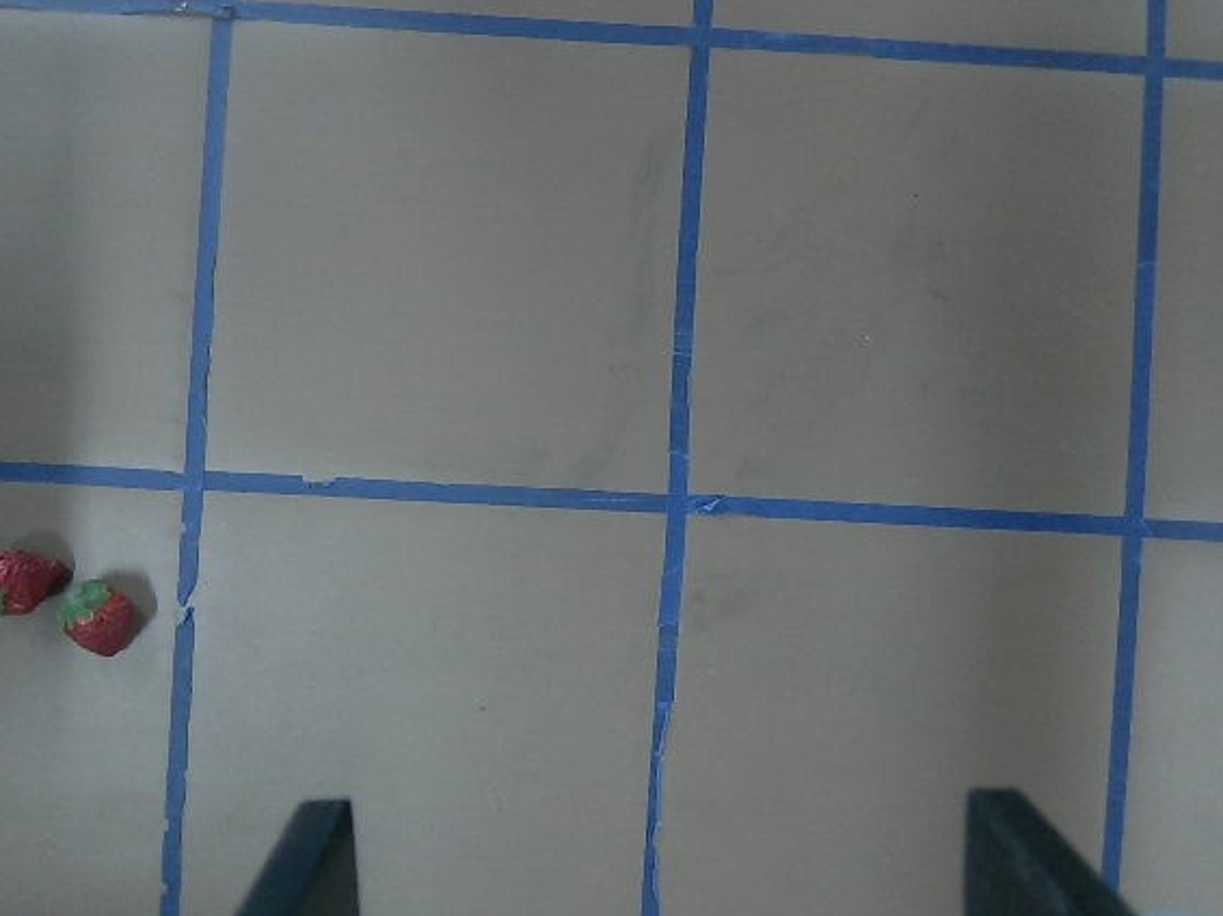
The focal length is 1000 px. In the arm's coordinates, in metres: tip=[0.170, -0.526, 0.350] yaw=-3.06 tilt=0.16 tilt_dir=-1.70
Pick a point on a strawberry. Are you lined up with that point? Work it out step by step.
Strawberry: pixel (20, 582)
Spot straight below the gripper: (588, 611)
Offset right in the picture ≈ -0.273 m
Offset up in the picture ≈ 0.023 m
Picture right, in the arm's axes = (cos(yaw), sin(yaw)) = (cos(-3.06), sin(-3.06)) = (-0.997, -0.082)
Picture up, in the arm's axes = (-sin(yaw), cos(yaw)) = (0.082, -0.997)
Move = offset right · picture right + offset up · picture up = -0.273 · (-0.997, -0.082) + 0.023 · (0.082, -0.997) = (0.274, -0.001) m
Target = tip + move = (0.170, -0.526) + (0.274, -0.001) = (0.444, -0.527) m
Length of the move = √(0.274² + (-0.001)²) = 0.274 m
Lined up (within 0.02 m)? 0.274 ≥ 0.02, so no
